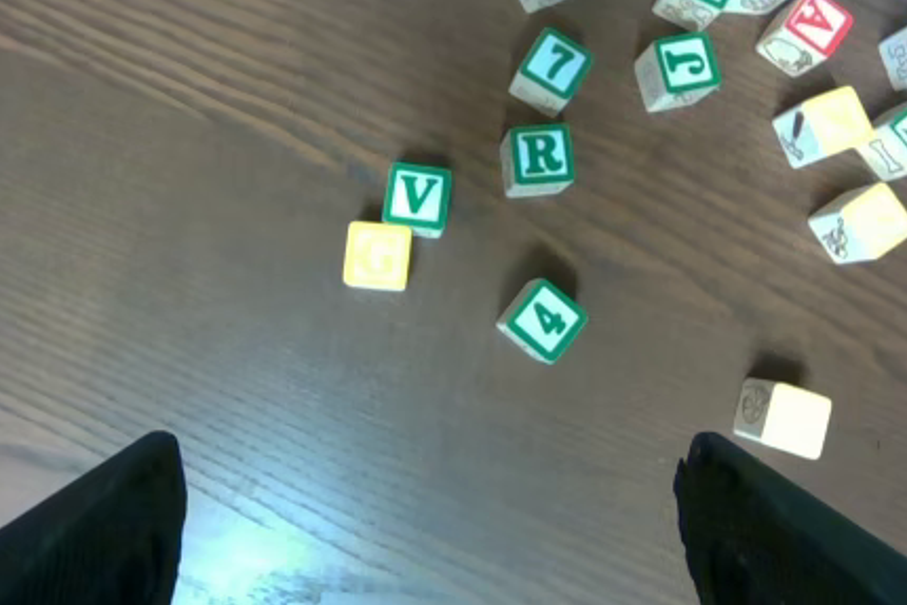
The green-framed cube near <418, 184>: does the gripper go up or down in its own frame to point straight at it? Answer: Move the gripper down.
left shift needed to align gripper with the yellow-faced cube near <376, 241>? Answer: yes
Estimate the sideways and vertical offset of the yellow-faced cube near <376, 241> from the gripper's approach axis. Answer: Move 2.4 cm left and 7.8 cm down.
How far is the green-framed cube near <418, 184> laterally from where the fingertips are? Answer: Should be 0.4 cm left.
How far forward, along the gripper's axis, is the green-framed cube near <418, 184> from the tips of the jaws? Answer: I'd say 23.9 cm.
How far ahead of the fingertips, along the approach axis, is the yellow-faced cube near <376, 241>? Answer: 22.3 cm.
